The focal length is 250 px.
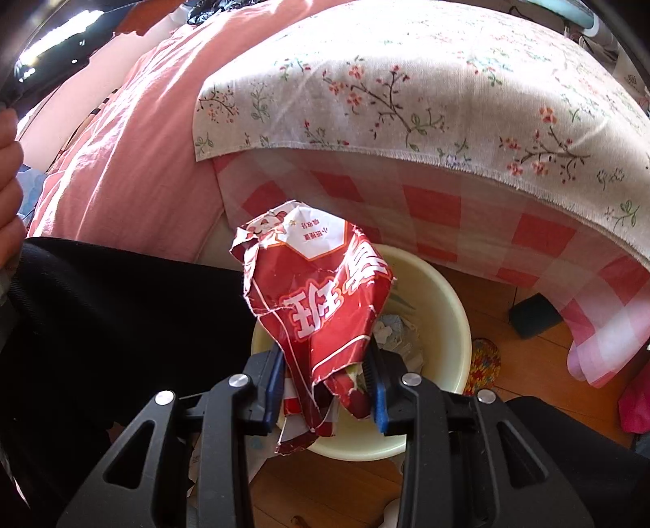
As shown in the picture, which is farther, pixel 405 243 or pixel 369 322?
pixel 405 243

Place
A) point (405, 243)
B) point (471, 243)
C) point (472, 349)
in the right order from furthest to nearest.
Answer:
point (472, 349) > point (405, 243) > point (471, 243)

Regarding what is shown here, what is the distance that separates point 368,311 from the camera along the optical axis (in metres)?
0.087

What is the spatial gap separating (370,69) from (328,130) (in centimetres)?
6.0

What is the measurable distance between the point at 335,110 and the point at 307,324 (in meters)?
0.140

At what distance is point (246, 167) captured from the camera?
0.862 feet

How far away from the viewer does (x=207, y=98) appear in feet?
0.603

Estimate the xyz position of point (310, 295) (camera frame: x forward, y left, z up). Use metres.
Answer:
(0.110, 0.006, -0.010)

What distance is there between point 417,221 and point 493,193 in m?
0.106

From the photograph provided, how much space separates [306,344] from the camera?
101 millimetres

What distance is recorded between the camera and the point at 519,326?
355 mm

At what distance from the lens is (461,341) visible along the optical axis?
193 mm

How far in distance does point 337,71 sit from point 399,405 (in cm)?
17.8

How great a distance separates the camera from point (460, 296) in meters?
0.432

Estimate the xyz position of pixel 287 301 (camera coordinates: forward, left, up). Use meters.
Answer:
(0.107, 0.016, -0.012)

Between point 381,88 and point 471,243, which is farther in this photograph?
point 471,243

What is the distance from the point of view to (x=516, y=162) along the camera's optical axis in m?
0.106

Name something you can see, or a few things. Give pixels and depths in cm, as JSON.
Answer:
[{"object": "pale yellow bin", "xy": [442, 292], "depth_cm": 21.6}, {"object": "table", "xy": [406, 101], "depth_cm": 11.7}, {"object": "crumpled red-and-white snack wrapper", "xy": [317, 301], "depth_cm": 10.9}]
